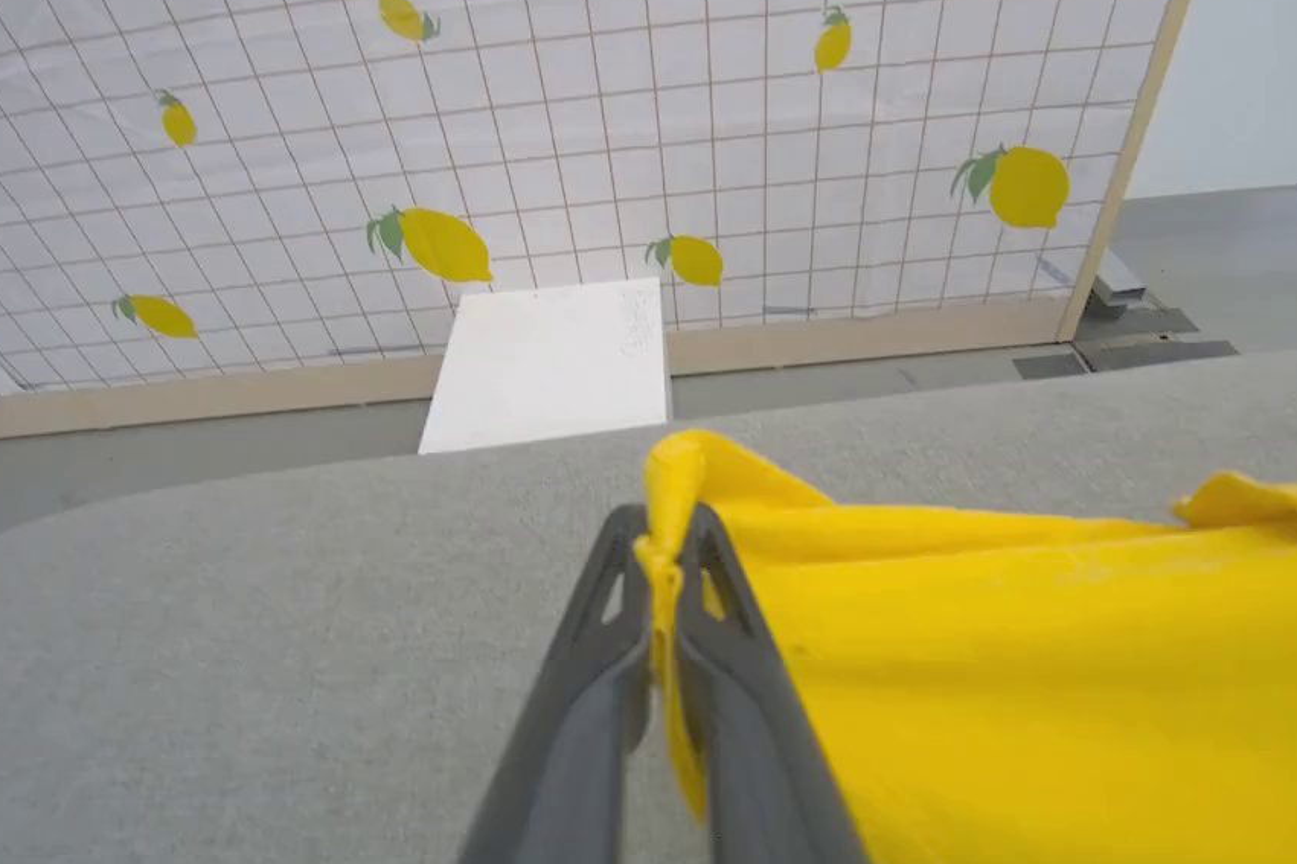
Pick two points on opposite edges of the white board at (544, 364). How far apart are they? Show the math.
Actual size ≈ 21.9 cm
Edge pixels: (439, 375), (665, 352)
Size in pixels = √((665 - 439)² + (375 - 352)²) = 227 px
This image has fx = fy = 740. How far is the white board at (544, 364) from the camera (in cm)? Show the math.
Distance = focal length · actual size / size in pixels = 740 · 21.9 / 227 = 71.4 cm
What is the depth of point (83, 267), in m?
0.764
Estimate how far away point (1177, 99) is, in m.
0.844
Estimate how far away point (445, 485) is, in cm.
31.5
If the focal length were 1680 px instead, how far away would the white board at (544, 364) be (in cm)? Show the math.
Distance = focal length · actual size / size in pixels = 1680 · 21.9 / 227 = 162.1 cm
